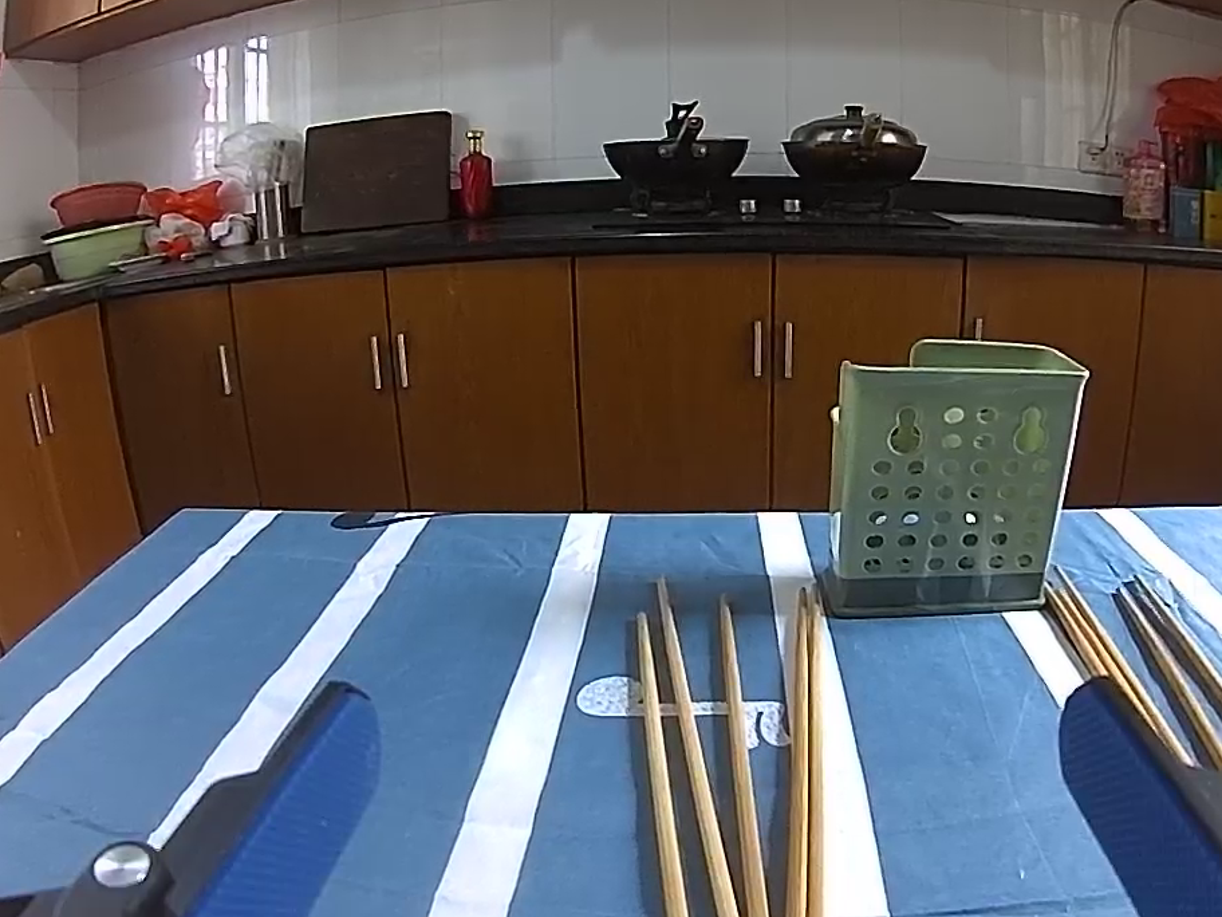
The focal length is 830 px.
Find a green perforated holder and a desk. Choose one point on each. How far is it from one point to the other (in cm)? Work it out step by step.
Green perforated holder: at (946, 480), depth ≈ 42.6 cm
Desk: at (190, 660), depth ≈ 38.0 cm
Gap across the image ≈ 42.7 cm
Depth gap = 42.6 - 38.0 = 4.6 cm
Distance = √(gap across the image² + depth gap²) = √(42.7² + 4.6²) = 42.9 cm
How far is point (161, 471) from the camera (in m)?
1.619
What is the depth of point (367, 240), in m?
1.641
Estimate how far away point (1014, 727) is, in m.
0.351
